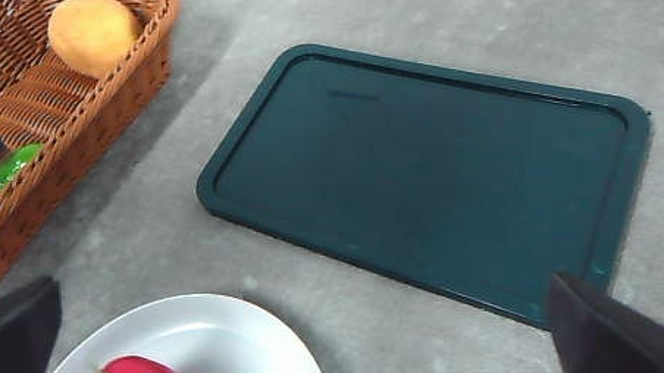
### How long is the tray at pixel column 464, row 185 please?
0.269 meters

